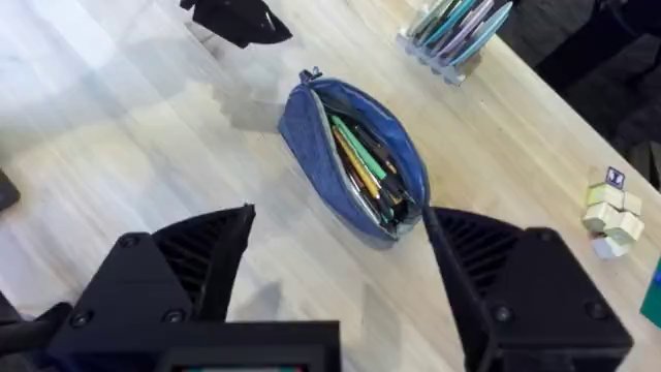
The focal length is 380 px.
Depth estimate for point (637, 129), please.
Answer: 181.7 centimetres.
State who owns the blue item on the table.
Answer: I can't tell from the photo who owns it.
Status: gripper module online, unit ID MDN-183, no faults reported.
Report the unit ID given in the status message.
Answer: The unit ID is MDN-183.
How far is point (450, 47) from where the picture was taken?
Answer: 53.9 centimetres.
What's the distance to the bag at (309, 134) from the camera position?
Answer: 47.0 centimetres.
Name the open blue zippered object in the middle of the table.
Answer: A pencil case
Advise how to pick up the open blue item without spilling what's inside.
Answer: Keep it upright and grip its sides gently.
